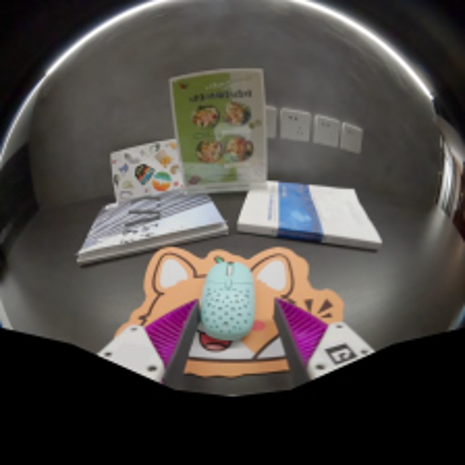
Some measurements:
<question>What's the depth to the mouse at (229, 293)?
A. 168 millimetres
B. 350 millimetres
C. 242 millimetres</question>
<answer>A</answer>
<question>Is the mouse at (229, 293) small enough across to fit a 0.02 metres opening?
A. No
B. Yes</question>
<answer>A</answer>
